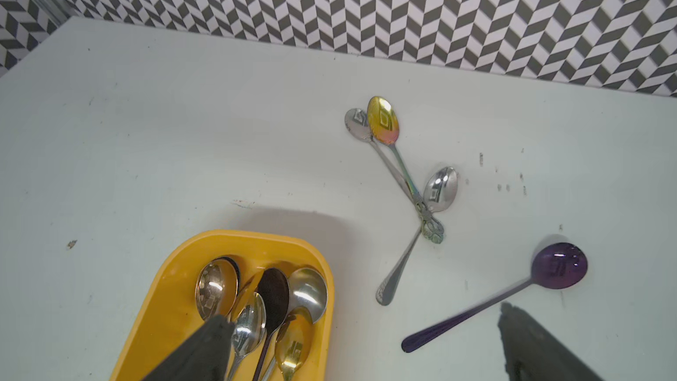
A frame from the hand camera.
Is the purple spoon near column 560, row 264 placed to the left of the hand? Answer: nope
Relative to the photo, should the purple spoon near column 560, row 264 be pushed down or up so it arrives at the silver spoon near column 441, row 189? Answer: up
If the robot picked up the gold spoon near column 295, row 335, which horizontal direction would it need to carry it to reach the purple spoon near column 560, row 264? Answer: right
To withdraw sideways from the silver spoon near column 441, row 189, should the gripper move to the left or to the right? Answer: left
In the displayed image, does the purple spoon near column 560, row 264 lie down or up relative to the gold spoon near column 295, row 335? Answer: up
